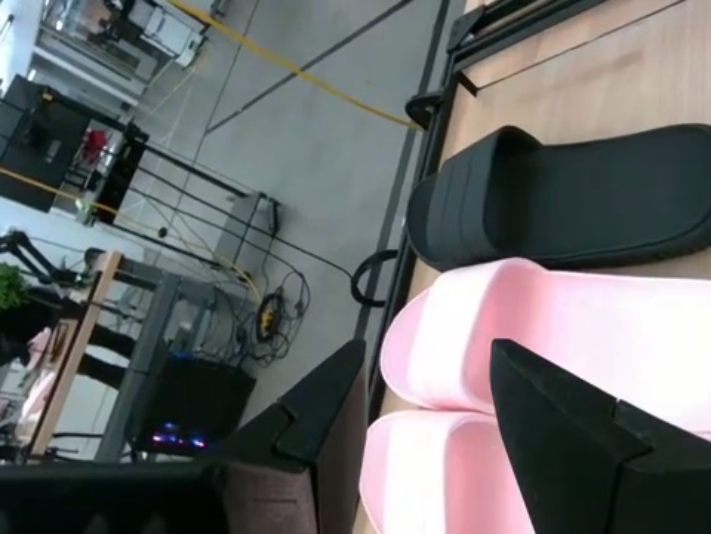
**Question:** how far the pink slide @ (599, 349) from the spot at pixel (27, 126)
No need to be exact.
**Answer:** Looks like 2.83 m.

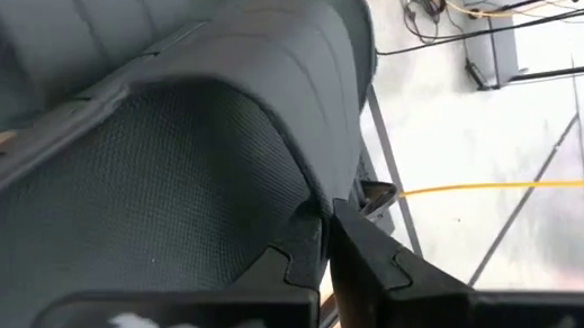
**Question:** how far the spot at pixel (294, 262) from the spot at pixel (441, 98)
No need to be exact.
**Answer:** Looks like 2.45 m.

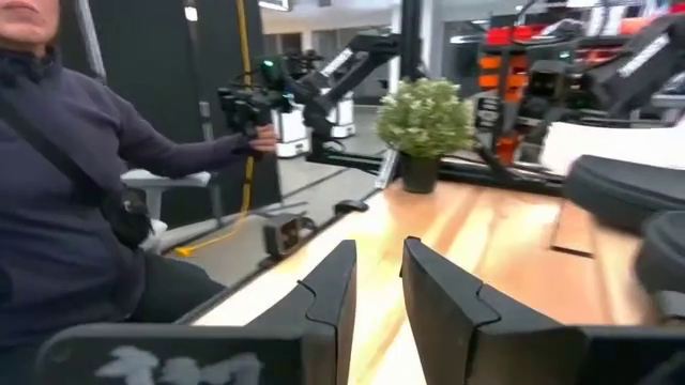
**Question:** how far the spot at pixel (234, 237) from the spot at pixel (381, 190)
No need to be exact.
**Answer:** Looks like 1.78 m.

